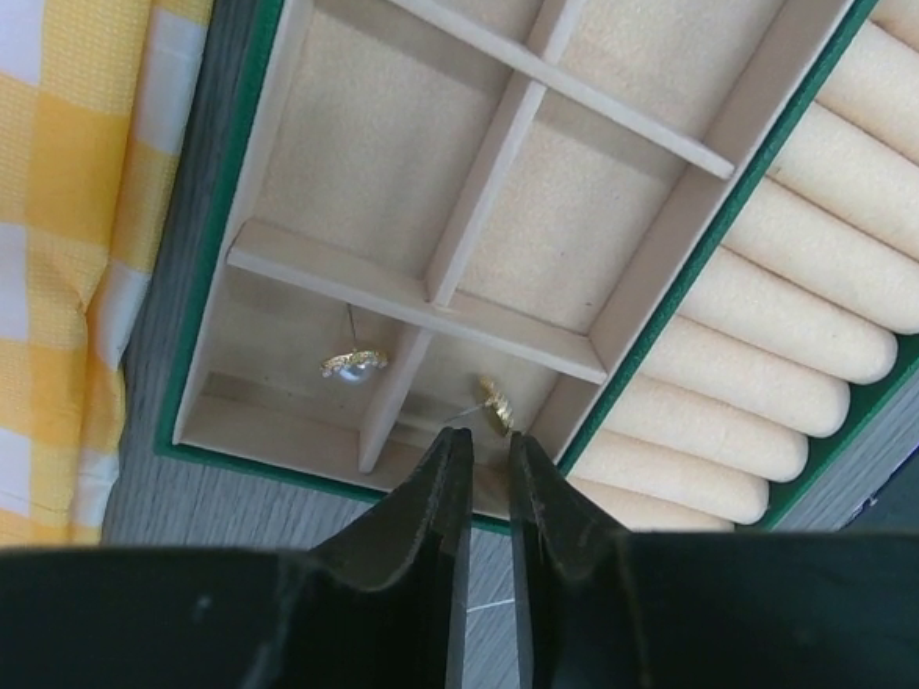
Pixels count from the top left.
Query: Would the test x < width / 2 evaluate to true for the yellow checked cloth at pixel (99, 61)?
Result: Yes
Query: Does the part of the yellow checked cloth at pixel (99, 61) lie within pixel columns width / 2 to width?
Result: No
